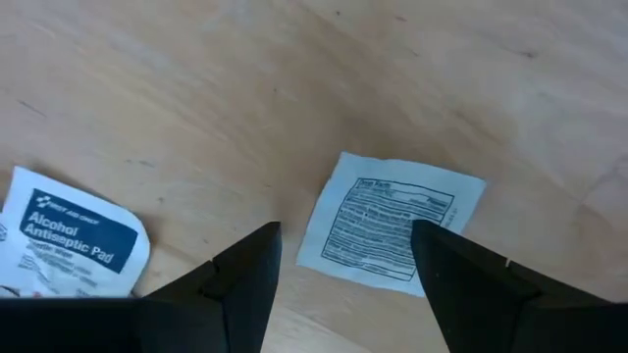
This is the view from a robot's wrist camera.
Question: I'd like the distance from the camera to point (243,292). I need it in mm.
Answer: 68 mm

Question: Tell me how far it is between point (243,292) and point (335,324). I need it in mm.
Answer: 75 mm

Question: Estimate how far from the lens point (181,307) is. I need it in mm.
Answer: 44 mm

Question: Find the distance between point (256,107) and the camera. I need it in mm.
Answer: 100 mm

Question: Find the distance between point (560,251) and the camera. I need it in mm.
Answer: 114 mm

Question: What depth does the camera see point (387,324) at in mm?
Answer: 129 mm

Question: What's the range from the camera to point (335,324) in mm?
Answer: 130 mm

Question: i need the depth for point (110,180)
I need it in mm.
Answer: 111 mm

